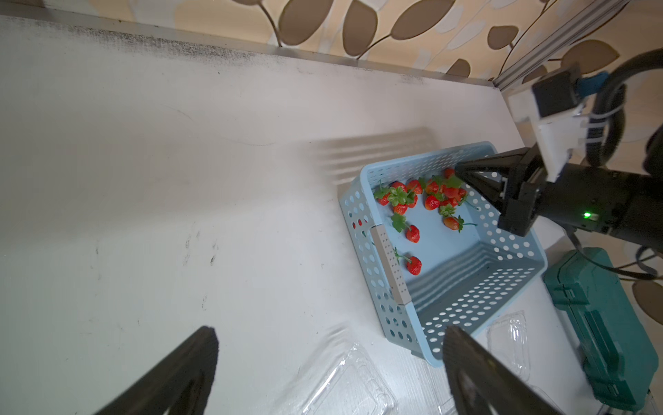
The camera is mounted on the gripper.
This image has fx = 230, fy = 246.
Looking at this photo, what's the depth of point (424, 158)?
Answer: 32.3 cm
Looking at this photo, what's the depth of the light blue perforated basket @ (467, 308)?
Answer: 31.3 cm
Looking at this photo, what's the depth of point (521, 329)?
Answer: 40.6 cm
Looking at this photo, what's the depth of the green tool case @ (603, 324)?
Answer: 43.9 cm
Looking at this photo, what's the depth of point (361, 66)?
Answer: 46.1 cm
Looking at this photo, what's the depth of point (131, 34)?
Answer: 28.6 cm
